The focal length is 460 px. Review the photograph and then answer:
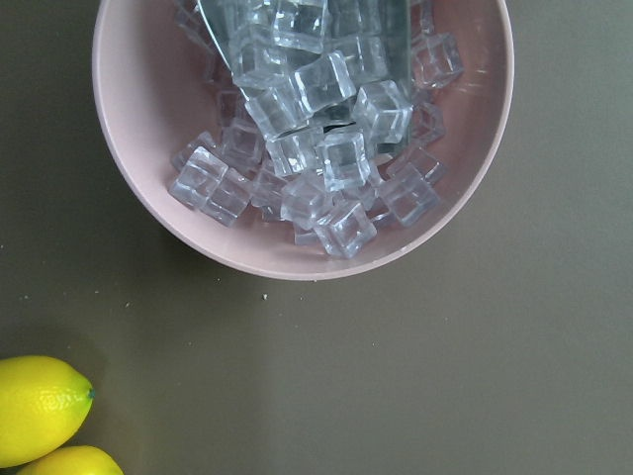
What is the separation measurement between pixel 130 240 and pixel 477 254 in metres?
0.251

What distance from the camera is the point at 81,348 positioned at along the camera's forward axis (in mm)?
341

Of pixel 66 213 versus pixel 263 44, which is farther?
pixel 66 213

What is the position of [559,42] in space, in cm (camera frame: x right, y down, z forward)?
(16.6, -13.3, 31.3)

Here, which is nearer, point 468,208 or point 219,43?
point 219,43

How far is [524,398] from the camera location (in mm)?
340

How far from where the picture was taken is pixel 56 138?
1.068ft

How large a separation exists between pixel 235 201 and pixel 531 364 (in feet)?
0.807

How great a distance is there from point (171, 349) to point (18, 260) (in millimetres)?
130

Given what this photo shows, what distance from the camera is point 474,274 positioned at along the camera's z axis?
33.1cm

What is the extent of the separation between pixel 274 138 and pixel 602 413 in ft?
1.034

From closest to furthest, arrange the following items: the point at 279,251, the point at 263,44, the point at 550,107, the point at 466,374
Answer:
the point at 263,44 < the point at 279,251 < the point at 550,107 < the point at 466,374

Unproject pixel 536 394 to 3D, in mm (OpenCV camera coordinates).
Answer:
(163, 118, 340)

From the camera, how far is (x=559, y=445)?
34.3cm

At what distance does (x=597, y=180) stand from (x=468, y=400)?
184 mm

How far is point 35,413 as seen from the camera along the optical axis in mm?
289

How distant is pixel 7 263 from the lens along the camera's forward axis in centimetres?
33.5

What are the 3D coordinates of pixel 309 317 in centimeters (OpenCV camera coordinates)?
(-0.6, 6.0, 33.6)

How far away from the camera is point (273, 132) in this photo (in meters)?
0.239

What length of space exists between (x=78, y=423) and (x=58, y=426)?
0.052ft

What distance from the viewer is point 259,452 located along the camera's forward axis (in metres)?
0.347

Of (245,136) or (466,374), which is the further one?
(466,374)

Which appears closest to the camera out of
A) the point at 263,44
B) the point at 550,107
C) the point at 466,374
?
the point at 263,44
